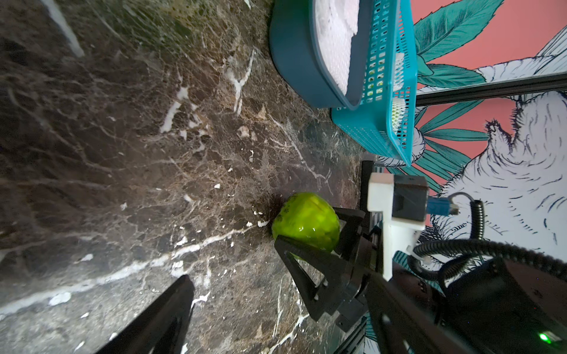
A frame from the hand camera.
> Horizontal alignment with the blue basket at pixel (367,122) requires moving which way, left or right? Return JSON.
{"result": "right"}
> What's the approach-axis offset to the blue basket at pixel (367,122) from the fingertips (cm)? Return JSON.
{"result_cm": 25.1}
